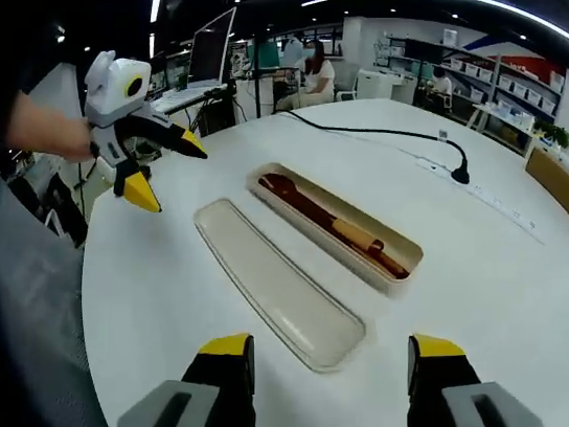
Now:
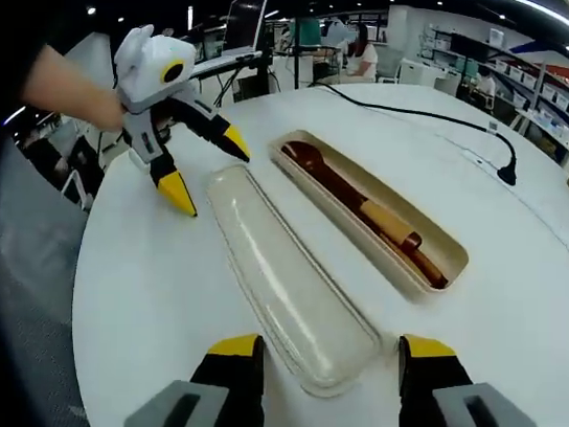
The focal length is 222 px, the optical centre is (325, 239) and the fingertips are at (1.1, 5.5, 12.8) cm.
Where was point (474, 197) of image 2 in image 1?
[429, 201]
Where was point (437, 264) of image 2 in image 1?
[398, 261]
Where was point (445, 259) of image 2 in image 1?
[404, 256]
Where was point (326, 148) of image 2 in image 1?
[297, 177]
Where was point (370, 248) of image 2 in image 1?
[343, 256]
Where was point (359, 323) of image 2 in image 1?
[344, 314]
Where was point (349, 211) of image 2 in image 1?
[322, 229]
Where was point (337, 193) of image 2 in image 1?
[310, 215]
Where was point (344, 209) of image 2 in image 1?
[318, 228]
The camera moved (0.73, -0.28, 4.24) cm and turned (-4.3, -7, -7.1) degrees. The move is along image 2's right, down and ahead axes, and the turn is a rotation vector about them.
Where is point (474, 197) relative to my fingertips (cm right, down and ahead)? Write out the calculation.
In image 1: (429, 201)
Lens distortion: too large to triangulate
Depth by eye ≈ 22.6 cm
Right of the camera ≈ 18.4 cm
Down from the camera ≈ -5.2 cm
Offset = (right, down, depth) − fingertips = (18.4, -5.2, 22.6) − (1.1, 5.5, 12.8) = (17.3, -10.7, 9.8) cm
Between the fingers? no
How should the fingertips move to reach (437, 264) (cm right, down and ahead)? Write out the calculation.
In image 1: (398, 261)
Lens distortion: too large to triangulate
Depth by eye ≈ 14.4 cm
Right of the camera ≈ 8.0 cm
Down from the camera ≈ 1.8 cm
Offset = (right, down, depth) − fingertips = (8.0, 1.8, 14.4) − (1.1, 5.5, 12.8) = (6.9, -3.7, 1.6) cm
Between the fingers? no
